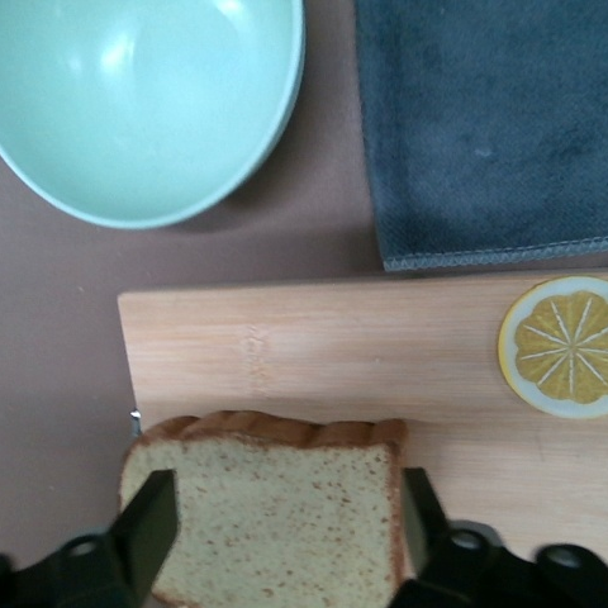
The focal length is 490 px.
**Question:** Locate the wooden cutting board with one point. Answer in JSON.
**Answer:** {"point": [332, 348]}

**Question:** Where in the image can you see the round yellow lemon slice? Answer in JSON.
**Answer:** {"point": [579, 346]}

**Question:** How far are you from the folded dark grey cloth @ 536,126? Measure from the fingertips. (in millimetres) Answer in JSON.
**Answer:** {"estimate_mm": 160}

